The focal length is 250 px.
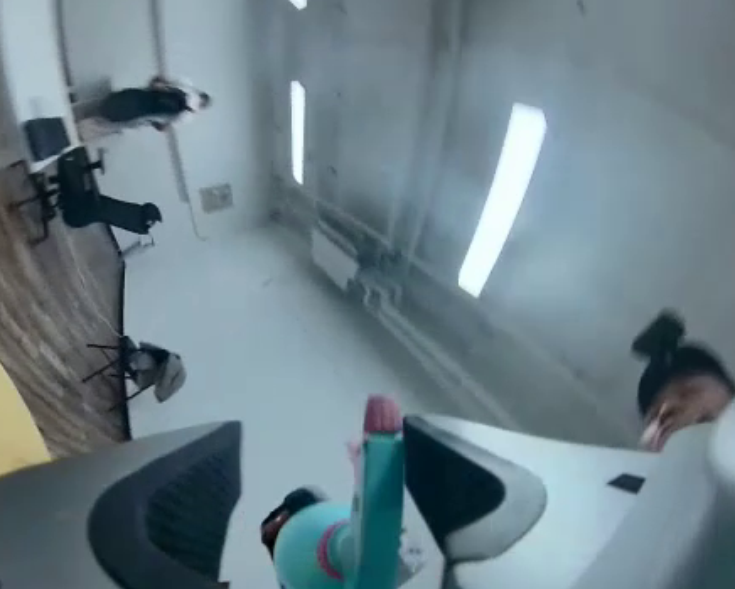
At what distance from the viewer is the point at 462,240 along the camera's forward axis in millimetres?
2832

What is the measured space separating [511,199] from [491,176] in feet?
3.28

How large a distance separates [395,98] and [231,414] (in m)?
3.92

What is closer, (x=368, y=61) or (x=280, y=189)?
(x=368, y=61)

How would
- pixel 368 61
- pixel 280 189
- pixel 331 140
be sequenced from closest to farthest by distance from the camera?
pixel 368 61 < pixel 331 140 < pixel 280 189

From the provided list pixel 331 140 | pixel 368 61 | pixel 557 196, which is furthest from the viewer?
pixel 331 140

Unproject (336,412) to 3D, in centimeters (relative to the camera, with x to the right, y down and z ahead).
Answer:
(-29.6, 121.8, 247.4)

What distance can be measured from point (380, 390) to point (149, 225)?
2.92m

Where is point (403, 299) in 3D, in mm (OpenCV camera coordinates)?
(503, 70, 3550)

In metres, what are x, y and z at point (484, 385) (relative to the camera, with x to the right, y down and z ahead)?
(1.387, 1.054, 2.838)

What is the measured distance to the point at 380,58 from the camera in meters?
2.42

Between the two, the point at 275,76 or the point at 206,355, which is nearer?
the point at 206,355

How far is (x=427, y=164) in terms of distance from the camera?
8.691ft

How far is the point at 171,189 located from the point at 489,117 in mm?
4771

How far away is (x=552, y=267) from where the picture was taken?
2317 millimetres

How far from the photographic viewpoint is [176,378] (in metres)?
1.82

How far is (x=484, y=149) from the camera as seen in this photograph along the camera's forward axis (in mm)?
2267

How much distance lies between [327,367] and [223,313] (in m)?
1.65

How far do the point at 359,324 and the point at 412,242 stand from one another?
1.28 m

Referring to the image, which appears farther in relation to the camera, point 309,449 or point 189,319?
point 189,319

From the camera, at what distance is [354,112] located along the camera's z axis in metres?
3.05

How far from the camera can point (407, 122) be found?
2618 mm

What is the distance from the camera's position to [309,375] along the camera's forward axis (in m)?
2.73
